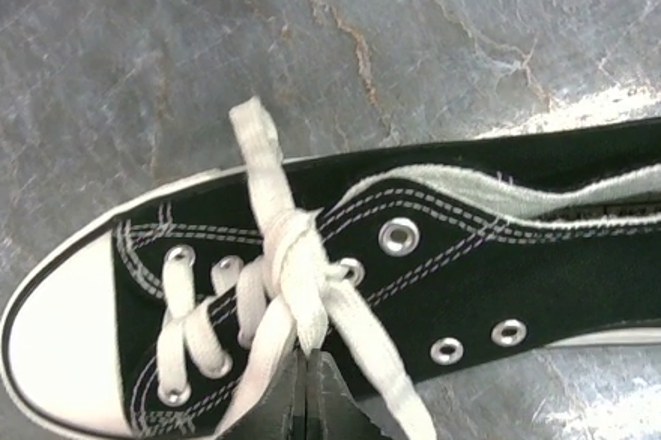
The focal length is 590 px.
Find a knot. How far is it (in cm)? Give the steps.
Position in the image: (295, 254)
Edges: (294, 209), (299, 341)
Apparent size = √((299 − 294)² + (341 − 209)²) = 132 px
Actual size ≈ 3.3 cm
Distance = focal length × actual size ÷ apparent size = 590 × 3.3 ÷ 132 = 14.8 cm
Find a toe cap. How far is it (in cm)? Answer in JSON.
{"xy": [60, 347], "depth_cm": 19.1}
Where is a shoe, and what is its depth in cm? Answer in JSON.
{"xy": [639, 232], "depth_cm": 13.8}
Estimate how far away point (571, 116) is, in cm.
19.0
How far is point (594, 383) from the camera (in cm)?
19.0
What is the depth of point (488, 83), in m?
0.196
